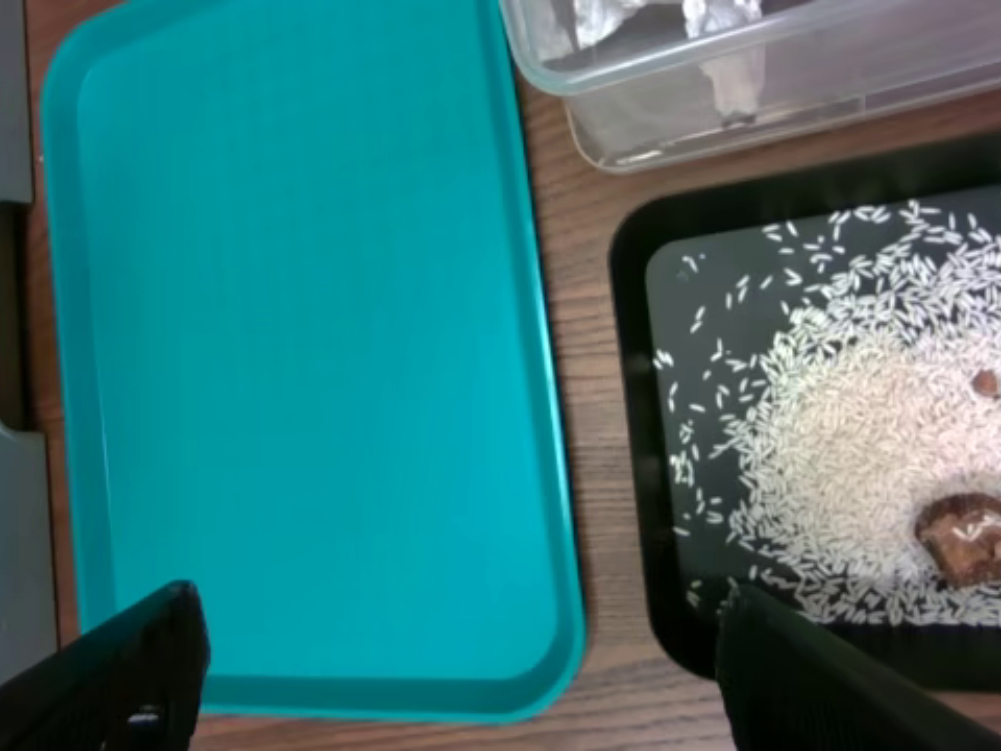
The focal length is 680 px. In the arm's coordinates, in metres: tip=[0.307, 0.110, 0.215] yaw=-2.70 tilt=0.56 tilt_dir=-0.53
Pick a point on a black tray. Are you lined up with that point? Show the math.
Black tray: at (962, 658)
Where the gripper would land: (628, 465)
Offset right in the picture ≈ 0.124 m
Offset up in the picture ≈ -0.067 m
Picture right, in the arm's axes = (cos(yaw), sin(yaw)) = (cos(-2.70), sin(-2.70)) = (-0.904, -0.427)
Picture up, in the arm's axes = (-sin(yaw), cos(yaw)) = (0.427, -0.904)
Move = offset right * picture right + offset up * picture up = 0.124 * (-0.904, -0.427) + (-0.067) * (0.427, -0.904) = (-0.141, 0.008) m
Goal = tip + move = (0.307, 0.110) + (-0.141, 0.008) = (0.166, 0.118) m
Length of the move = sqrt((-0.141)^2 + 0.008^2) = 0.141 m
Lined up (within 0.02 m)? 0.141 >= 0.02, so no
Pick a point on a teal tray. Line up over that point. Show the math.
Teal tray: at (320, 468)
Where the gripper would land: (628, 465)
Offset right in the picture ≈ -0.160 m
Offset up in the picture ≈ -0.008 m
Picture right, in the arm's axes = (cos(yaw), sin(yaw)) = (cos(-2.70), sin(-2.70)) = (-0.904, -0.427)
Picture up, in the arm's axes = (-sin(yaw), cos(yaw)) = (0.427, -0.904)
Move = offset right * picture right + offset up * picture up = -0.160 * (-0.904, -0.427) + (-0.008) * (0.427, -0.904) = (0.141, 0.076) m
Goal = tip + move = (0.307, 0.110) + (0.141, 0.076) = (0.448, 0.186) m
Length of the move = sqrt(0.141^2 + 0.076^2) = 0.160 m
Lined up before the move (within 0.02 m)? 0.160 >= 0.02, so no
